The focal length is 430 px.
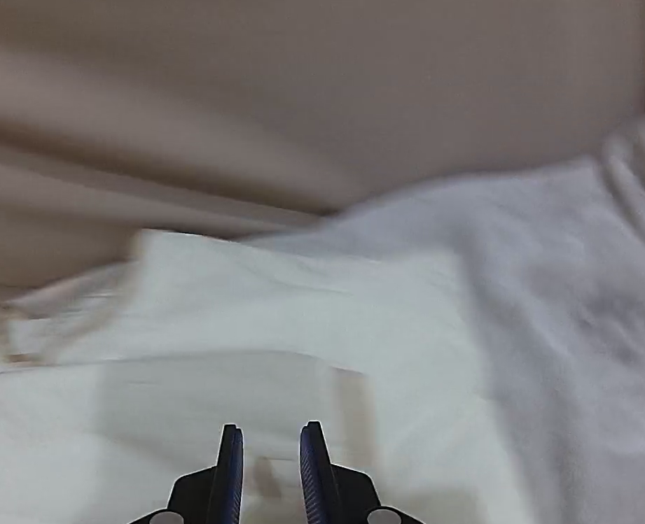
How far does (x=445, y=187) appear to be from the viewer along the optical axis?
14.34 inches

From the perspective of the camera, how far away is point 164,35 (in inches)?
8.52

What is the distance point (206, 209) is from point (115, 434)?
18.0cm

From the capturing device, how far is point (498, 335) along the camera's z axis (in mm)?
257

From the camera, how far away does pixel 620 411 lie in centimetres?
20.1

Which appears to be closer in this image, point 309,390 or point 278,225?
point 309,390

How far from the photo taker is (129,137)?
0.26 m

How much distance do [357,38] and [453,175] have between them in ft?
0.52

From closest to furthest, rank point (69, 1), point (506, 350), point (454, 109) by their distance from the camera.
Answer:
point (69, 1)
point (506, 350)
point (454, 109)

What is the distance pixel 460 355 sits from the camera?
25.1 centimetres

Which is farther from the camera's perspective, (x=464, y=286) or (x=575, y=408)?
(x=464, y=286)

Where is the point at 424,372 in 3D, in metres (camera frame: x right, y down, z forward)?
(0.061, 0.064, 0.246)

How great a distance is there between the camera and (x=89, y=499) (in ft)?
0.65

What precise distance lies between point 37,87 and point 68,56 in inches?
1.10

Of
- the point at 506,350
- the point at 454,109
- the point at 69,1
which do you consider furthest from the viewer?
the point at 454,109

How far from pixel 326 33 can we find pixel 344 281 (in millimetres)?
170

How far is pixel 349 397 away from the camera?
0.24 m

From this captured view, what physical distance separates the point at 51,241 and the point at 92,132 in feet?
0.36

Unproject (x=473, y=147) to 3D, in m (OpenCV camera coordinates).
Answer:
(0.128, -0.098, 0.341)

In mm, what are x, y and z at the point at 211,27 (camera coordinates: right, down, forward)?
(-59, -141, 222)

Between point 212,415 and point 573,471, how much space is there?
210 mm

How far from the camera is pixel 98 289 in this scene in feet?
1.10

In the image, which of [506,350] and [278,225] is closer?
[506,350]
